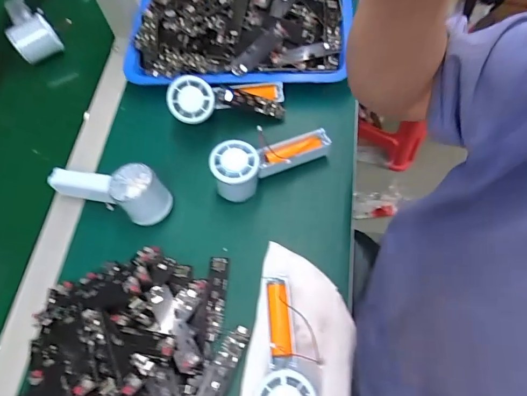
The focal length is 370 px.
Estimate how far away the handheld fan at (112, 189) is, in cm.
44.9
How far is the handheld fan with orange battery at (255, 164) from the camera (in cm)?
45.0
